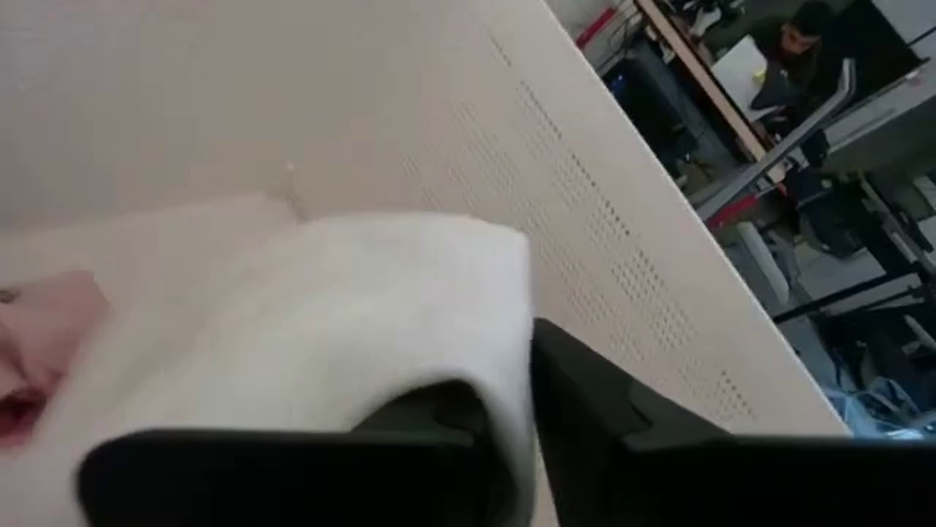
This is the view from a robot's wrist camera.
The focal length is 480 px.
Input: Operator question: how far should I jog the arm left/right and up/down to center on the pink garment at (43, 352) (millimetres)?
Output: Left 188 mm; down 48 mm.
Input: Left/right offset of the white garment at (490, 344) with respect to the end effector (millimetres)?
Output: Left 6 mm.
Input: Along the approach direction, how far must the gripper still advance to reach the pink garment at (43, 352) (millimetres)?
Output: 75 mm.
